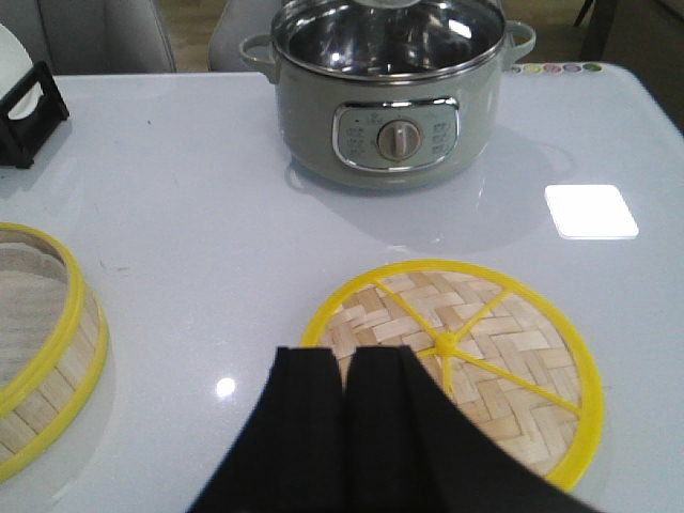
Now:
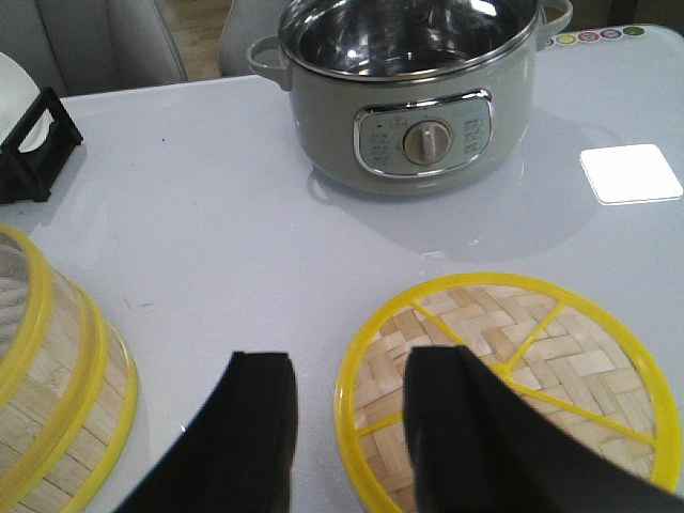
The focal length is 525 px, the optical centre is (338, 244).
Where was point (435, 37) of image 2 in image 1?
[413, 54]
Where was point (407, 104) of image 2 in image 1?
[384, 103]
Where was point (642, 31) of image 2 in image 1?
[600, 68]
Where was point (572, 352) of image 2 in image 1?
[513, 330]
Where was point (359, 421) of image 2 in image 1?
hidden
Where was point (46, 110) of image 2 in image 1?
[37, 83]
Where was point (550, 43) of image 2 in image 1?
[518, 70]
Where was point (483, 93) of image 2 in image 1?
[452, 100]
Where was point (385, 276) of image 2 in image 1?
[351, 260]
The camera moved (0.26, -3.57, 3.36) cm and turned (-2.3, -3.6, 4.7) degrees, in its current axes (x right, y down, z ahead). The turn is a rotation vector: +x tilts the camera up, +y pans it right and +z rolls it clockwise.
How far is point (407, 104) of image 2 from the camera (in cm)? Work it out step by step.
Same point in image 1: (384, 103)
Lens distortion: small
With the camera's turn undone = (384, 103) rotated by (2.3, 3.6, -4.7) degrees = (405, 74)
Disparity in y = 74 - 104 = -30 px
Pixels from centre = 74 - 244 = -170 px
Depth = (focal length * move down - pixels from centre * move ahead) / disparity = (525 * (-3.57) - (-170) * 3.36) / (-30) = (-1874.25 - (-571.2)) / (-30) = -1303.05 / (-30) = 43.4 cm
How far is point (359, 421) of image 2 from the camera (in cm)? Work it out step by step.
Same point in image 1: hidden, so can't triangulate
Estimated depth: about 36.0 cm
